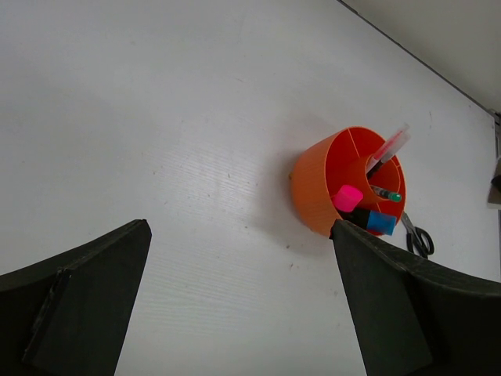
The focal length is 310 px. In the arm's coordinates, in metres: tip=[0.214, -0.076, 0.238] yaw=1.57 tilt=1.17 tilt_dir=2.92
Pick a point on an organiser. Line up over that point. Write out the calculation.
Organiser: at (334, 162)
Where the gripper would land: (156, 248)
Error right in the picture ≈ 0.218 m
Error up in the picture ≈ 0.116 m
Picture right, in the arm's axes = (cos(yaw), sin(yaw)) = (cos(1.57), sin(1.57)) = (0.001, 1.000)
Picture up, in the arm's axes = (-sin(yaw), cos(yaw)) = (-1.000, 0.001)
Move = error right · picture right + error up · picture up = 0.218 · (0.001, 1.000) + 0.116 · (-1.000, 0.001) = (-0.116, 0.218) m
Target = tip + move = (0.214, -0.076) + (-0.116, 0.218) = (0.098, 0.142) m
Distance to move = √((-0.116)² + 0.218²) = 0.247 m
Lined up before moving (within 0.02 m)? 0.247 ≥ 0.02, so no
